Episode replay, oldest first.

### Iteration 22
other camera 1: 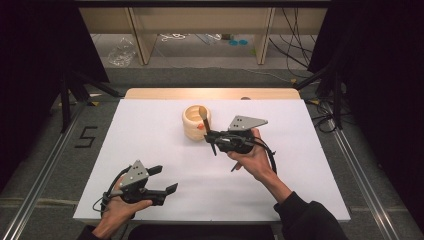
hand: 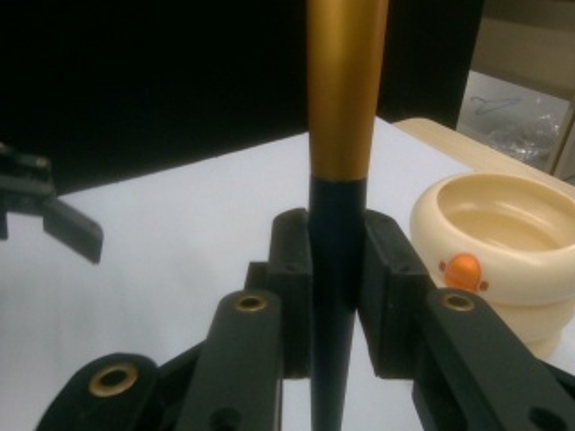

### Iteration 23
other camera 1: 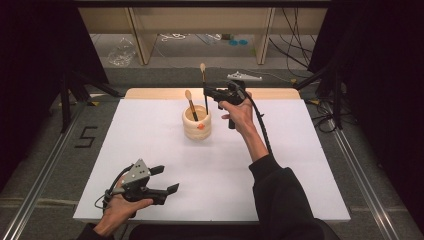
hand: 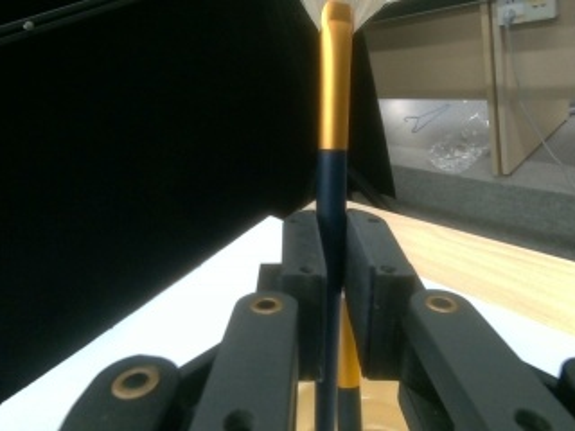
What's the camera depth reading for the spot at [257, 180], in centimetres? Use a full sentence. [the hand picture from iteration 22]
Looking through the camera, the spot at [257, 180] is about 45.0 cm away.
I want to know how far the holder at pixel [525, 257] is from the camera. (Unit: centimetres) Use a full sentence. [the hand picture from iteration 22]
The holder at pixel [525, 257] sits 18.8 cm from the camera.
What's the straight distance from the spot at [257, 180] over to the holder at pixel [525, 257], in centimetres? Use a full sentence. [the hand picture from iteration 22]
The distance from the spot at [257, 180] to the holder at pixel [525, 257] is 30.8 cm.
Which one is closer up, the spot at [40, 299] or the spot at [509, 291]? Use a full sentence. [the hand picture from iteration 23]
From the camera's viewpoint, the closer of the spot at [40, 299] and the spot at [509, 291] is the spot at [509, 291].
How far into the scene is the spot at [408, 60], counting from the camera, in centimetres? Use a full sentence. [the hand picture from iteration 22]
The spot at [408, 60] lies at roughly 112.5 cm from the camera.
